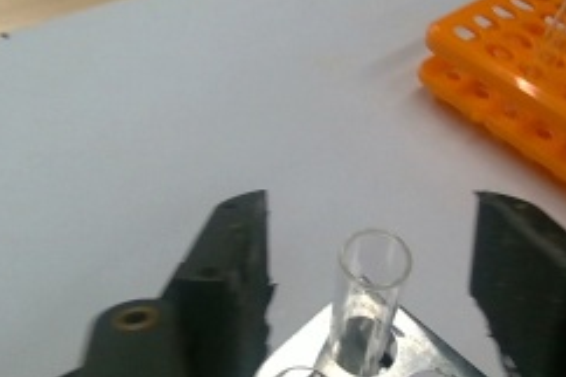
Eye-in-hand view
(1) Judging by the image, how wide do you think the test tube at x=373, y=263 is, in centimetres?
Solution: 1.4 centimeters
